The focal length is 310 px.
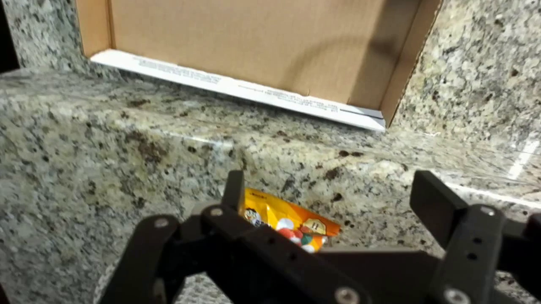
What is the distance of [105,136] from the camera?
0.275 m

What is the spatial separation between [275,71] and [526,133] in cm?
26.6

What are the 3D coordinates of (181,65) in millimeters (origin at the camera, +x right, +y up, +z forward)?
(-104, 100, 353)

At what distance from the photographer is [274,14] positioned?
309mm

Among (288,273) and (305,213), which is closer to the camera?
(288,273)

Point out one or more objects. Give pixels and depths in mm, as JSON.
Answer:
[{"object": "sachet", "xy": [287, 219], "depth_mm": 266}, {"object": "box", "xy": [237, 42], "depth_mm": 329}]

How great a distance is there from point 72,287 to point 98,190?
182 mm

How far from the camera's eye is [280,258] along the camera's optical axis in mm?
85

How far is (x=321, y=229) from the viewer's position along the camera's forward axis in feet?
0.864

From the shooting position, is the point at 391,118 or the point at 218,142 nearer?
the point at 218,142

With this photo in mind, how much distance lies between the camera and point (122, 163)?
0.286m

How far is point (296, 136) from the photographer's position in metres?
0.291

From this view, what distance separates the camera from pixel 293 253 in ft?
0.285

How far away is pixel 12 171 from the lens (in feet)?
1.038

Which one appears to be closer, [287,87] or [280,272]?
[280,272]

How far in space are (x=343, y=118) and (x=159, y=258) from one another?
256mm

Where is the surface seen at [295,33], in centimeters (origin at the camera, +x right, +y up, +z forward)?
(2.3, 12.1, 31.4)

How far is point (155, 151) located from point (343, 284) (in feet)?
0.772
